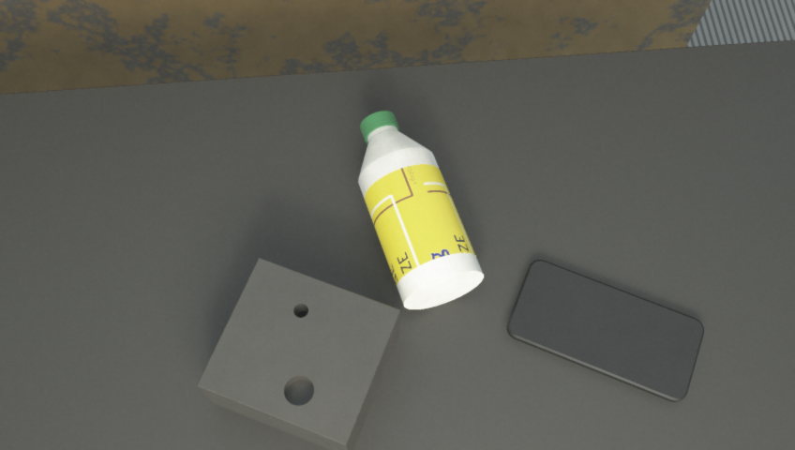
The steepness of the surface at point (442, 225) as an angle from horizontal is 21°.
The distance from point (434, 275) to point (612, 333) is 152 mm.
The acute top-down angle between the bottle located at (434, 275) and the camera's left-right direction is 71°.
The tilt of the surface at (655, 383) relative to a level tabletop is 1°.
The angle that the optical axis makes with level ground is 66°.
